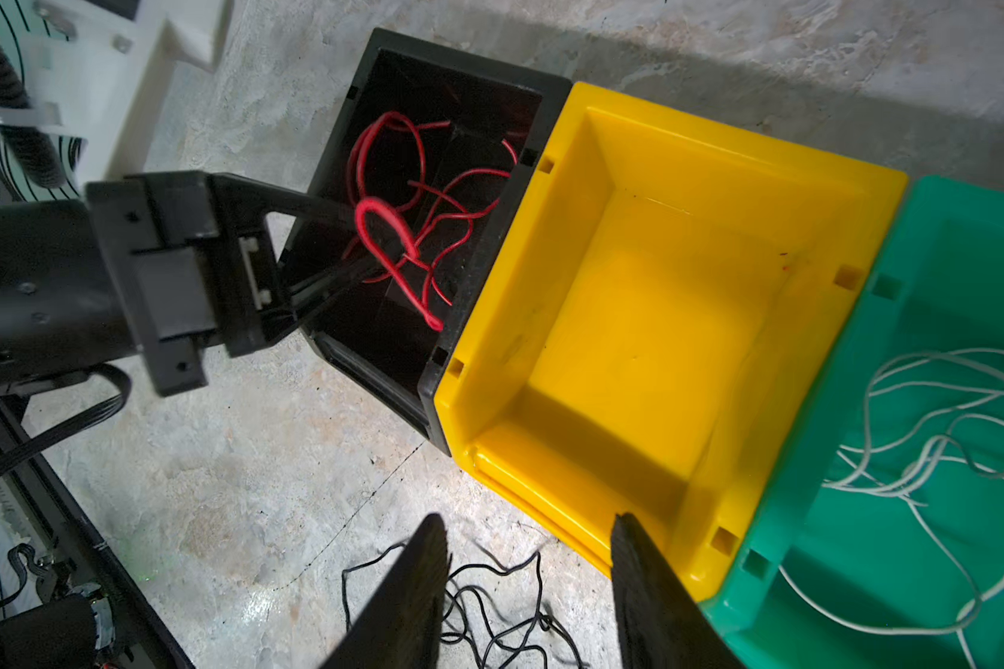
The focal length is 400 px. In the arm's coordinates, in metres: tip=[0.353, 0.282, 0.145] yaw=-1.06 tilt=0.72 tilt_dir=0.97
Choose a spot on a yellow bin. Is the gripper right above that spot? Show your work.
Yellow bin: pixel (619, 336)
Going straight down, the gripper lands at: (611, 445)
Offset right in the picture ≈ 0.007 m
Offset up in the picture ≈ 0.055 m
Picture right, in the arm's axes = (cos(yaw), sin(yaw)) = (cos(-1.06), sin(-1.06)) = (0.489, -0.872)
Picture up, in the arm's axes = (-sin(yaw), cos(yaw)) = (0.872, 0.489)
Move = offset right × picture right + offset up × picture up = 0.007 × (0.489, -0.872) + 0.055 × (0.872, 0.489) = (0.051, 0.021) m
New position = tip + move = (0.353, 0.282) + (0.051, 0.021) = (0.404, 0.303) m
Length of the move = √(0.051² + 0.021²) = 0.055 m
Lined up (within 0.02 m)? 0.055 ≥ 0.02, so no
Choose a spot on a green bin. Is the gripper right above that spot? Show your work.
Green bin: pixel (960, 249)
Going straight down, the gripper lands at: (611, 445)
Offset right in the picture ≈ 0.123 m
Offset up in the picture ≈ 0.071 m
Picture right, in the arm's axes = (cos(yaw), sin(yaw)) = (cos(-1.06), sin(-1.06)) = (0.489, -0.872)
Picture up, in the arm's axes = (-sin(yaw), cos(yaw)) = (0.872, 0.489)
Move = offset right × picture right + offset up × picture up = 0.123 × (0.489, -0.872) + 0.071 × (0.872, 0.489) = (0.122, -0.073) m
New position = tip + move = (0.353, 0.282) + (0.122, -0.073) = (0.475, 0.209) m
Length of the move = √(0.122² + (-0.073)²) = 0.142 m
Lined up (within 0.02 m)? 0.142 ≥ 0.02, so no
